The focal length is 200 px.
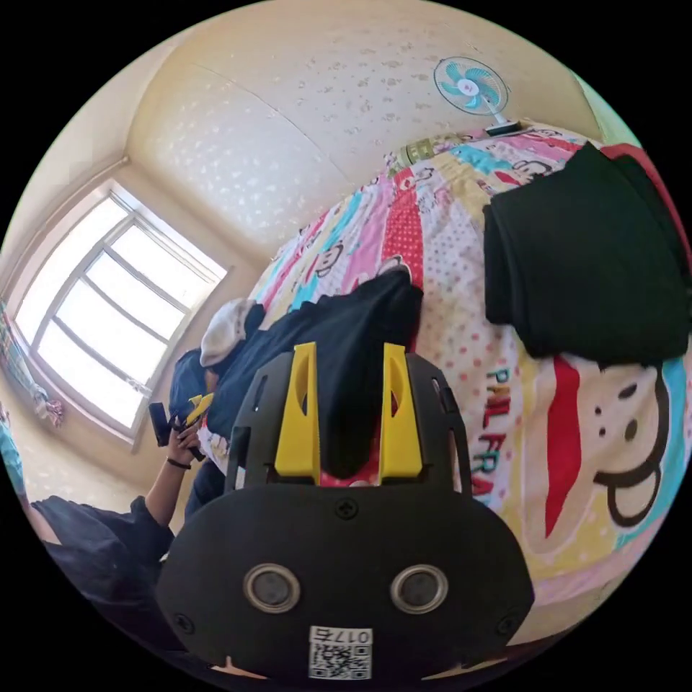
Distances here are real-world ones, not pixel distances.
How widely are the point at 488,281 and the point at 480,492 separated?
203mm

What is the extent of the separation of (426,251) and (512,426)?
342mm

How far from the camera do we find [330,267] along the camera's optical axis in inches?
25.16

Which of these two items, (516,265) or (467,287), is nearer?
(516,265)

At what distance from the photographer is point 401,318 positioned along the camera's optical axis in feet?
0.864

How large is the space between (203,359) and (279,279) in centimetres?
64.5

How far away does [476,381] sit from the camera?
0.175 m

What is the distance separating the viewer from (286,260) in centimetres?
131.5

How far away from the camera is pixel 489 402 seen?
15.4 cm

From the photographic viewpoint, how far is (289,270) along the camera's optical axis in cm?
106.6

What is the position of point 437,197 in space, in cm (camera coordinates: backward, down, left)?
(-42.4, -42.7, -25.5)

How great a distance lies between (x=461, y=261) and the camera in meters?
0.272

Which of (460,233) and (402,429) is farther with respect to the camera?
(460,233)

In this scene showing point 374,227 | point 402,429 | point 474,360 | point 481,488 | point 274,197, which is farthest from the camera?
point 274,197

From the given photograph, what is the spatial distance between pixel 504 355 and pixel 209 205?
2.606 metres

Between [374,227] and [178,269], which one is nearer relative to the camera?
[374,227]

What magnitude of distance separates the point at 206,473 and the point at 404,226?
3.291ft

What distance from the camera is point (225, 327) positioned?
0.750 meters

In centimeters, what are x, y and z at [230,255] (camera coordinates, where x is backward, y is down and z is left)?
(-192.5, -111.2, 131.6)

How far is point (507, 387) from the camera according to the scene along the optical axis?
15.2cm

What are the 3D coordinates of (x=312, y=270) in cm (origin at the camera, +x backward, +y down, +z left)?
(-71.7, -31.0, 12.5)

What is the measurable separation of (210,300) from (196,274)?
18.80 inches

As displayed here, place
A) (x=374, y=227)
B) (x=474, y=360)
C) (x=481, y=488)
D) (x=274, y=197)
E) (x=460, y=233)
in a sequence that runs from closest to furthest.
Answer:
(x=481, y=488), (x=474, y=360), (x=460, y=233), (x=374, y=227), (x=274, y=197)
